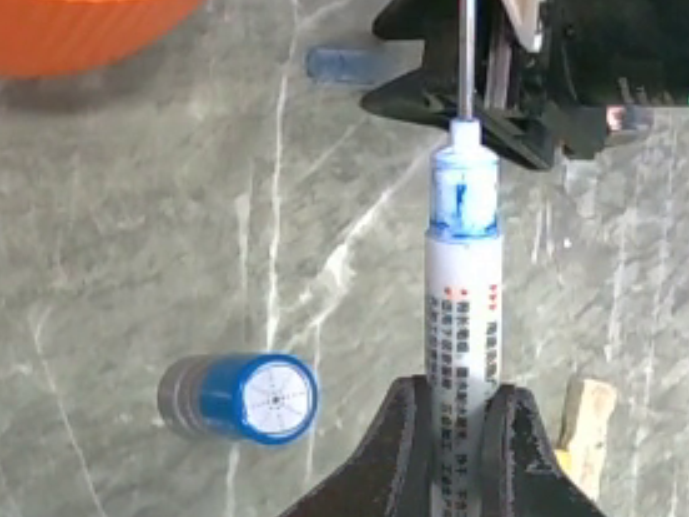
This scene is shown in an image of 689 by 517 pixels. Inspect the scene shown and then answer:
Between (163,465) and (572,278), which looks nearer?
(163,465)

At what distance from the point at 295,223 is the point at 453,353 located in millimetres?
247

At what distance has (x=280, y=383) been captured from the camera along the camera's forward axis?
300mm

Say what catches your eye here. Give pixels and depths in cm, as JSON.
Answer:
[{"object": "thin white pen", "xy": [460, 298], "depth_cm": 13.5}]

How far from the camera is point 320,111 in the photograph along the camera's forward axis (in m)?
0.391

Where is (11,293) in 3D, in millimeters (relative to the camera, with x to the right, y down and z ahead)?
(-103, 11, 329)

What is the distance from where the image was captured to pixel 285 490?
14.46 inches

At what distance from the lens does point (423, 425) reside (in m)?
0.122

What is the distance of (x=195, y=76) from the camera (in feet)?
1.205

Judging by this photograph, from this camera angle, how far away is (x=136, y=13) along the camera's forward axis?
26.7cm

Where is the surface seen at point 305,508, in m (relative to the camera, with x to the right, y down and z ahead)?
(-0.004, 0.024, 0.097)

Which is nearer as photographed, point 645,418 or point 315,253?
point 315,253

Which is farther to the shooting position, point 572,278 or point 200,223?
point 572,278

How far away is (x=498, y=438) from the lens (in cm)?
11.6

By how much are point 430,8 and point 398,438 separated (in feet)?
0.862

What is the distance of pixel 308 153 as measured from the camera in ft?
1.268

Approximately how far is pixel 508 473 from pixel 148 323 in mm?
260

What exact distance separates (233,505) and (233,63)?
0.528ft
